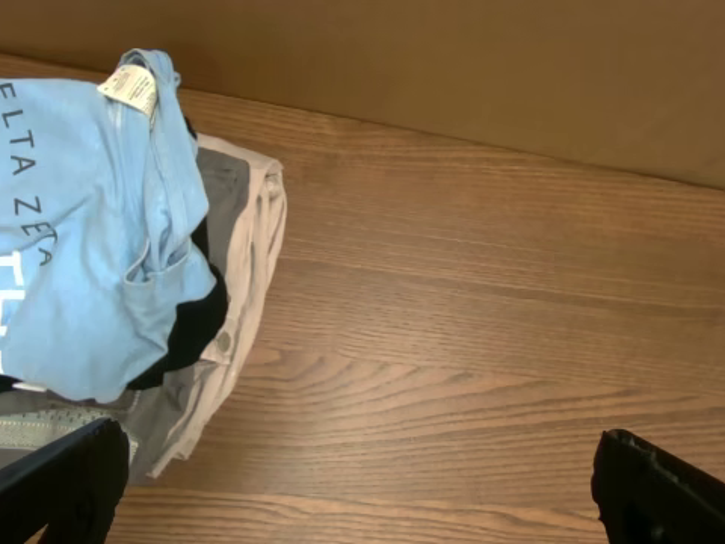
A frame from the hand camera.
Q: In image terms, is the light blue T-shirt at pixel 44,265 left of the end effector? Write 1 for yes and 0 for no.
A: 1
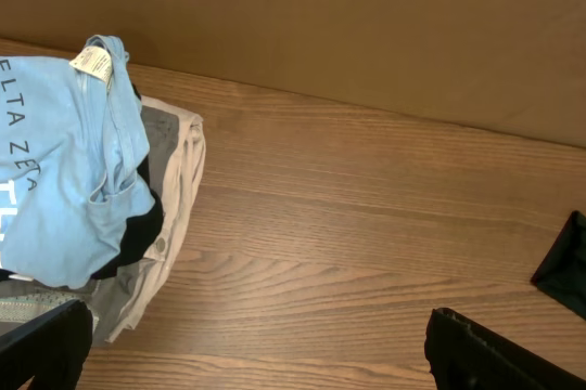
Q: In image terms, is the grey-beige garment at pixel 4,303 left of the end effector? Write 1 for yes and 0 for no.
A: 1
